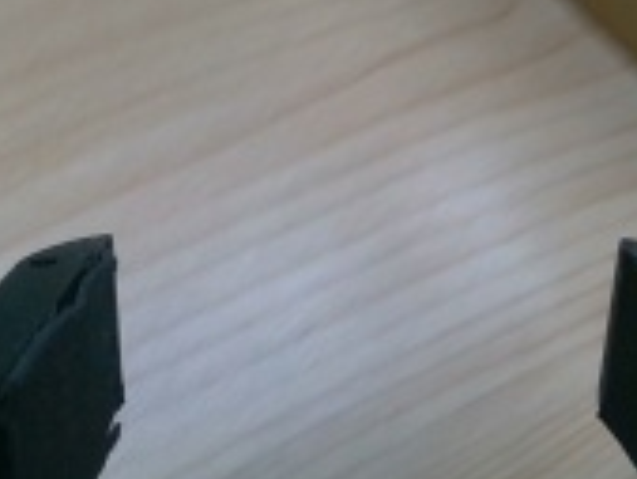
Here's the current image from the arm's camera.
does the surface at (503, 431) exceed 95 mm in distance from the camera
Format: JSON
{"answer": true}
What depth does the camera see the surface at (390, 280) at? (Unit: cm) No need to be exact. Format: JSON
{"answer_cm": 16}
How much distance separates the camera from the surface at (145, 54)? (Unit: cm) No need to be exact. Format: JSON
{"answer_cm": 18}
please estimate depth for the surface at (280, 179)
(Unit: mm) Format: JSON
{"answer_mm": 166}
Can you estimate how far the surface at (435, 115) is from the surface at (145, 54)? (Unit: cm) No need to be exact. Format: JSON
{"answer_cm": 7}
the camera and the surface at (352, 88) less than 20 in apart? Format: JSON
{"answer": true}
